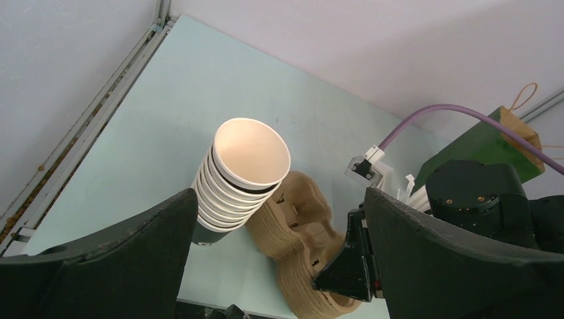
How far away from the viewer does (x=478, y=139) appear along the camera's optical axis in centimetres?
66.8

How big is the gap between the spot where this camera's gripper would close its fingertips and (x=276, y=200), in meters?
0.30

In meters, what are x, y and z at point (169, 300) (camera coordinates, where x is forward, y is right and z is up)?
(0.113, -0.045, -0.055)

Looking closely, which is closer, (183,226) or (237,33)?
(183,226)

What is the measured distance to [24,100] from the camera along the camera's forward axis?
1.203ft

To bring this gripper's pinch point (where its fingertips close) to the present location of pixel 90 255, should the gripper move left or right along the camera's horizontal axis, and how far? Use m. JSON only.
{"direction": "left", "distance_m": 0.045}

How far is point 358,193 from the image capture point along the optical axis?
698 millimetres

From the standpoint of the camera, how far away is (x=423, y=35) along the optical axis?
799mm

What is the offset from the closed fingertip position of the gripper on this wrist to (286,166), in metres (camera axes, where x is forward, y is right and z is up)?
(0.169, 0.006, 0.011)

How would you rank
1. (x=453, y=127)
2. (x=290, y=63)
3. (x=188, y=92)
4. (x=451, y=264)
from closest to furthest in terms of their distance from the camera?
(x=451, y=264) < (x=188, y=92) < (x=290, y=63) < (x=453, y=127)

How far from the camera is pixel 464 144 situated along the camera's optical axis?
28.27 inches

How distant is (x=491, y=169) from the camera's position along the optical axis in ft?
0.78

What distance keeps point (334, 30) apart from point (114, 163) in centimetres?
65.3

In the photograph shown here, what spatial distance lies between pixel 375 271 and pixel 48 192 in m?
0.48

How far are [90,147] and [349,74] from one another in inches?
28.65

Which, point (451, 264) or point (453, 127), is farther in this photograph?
point (453, 127)

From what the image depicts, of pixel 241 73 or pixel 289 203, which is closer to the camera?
pixel 289 203

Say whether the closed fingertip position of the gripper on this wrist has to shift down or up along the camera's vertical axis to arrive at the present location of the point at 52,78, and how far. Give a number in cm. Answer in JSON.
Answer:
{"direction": "up", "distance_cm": 13.7}

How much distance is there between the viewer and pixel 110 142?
48.5 centimetres

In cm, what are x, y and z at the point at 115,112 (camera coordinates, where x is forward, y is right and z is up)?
(52.7, -31.2, 8.9)

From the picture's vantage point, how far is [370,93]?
3.126ft

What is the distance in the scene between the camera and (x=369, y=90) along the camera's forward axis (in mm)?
947

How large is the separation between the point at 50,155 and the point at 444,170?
58.4cm

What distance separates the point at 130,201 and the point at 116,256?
1.374 feet

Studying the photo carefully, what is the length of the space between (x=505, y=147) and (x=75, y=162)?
816mm

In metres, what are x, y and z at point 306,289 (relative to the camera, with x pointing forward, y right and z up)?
(0.381, 0.031, -0.173)

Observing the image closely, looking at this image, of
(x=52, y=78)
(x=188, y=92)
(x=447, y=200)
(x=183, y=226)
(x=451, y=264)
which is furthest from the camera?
(x=188, y=92)
